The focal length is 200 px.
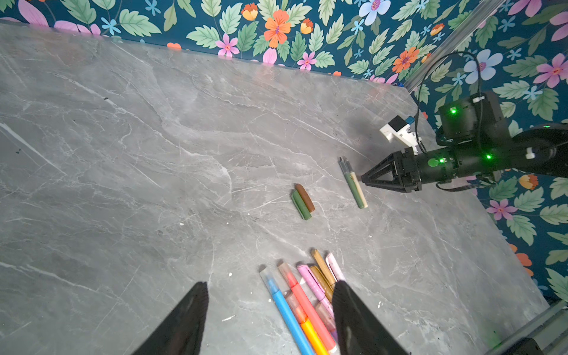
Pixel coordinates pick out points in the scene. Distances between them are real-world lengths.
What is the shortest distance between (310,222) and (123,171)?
1.082ft

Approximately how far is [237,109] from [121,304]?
0.377 m

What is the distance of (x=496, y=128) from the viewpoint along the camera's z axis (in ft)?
0.996

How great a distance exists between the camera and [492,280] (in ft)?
1.506

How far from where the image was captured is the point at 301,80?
0.583m

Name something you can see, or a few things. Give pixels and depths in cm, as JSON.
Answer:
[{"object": "short brown plastic pen cap", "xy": [305, 196], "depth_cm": 38.8}]

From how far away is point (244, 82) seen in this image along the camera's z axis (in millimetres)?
501

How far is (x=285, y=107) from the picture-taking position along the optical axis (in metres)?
0.506

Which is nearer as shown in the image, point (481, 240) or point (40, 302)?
point (40, 302)

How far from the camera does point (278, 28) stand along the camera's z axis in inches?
20.51

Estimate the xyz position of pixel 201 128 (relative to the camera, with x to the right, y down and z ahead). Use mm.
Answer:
(-142, -96, 399)

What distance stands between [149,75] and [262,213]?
0.364 meters

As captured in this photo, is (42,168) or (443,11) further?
(443,11)

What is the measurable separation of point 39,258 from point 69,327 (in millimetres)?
90

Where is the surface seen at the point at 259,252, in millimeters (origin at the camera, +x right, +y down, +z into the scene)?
(-21, 111, 327)

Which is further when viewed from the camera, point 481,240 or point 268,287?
point 481,240

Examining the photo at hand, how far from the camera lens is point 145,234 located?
289 mm

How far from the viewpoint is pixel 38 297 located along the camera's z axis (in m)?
0.230
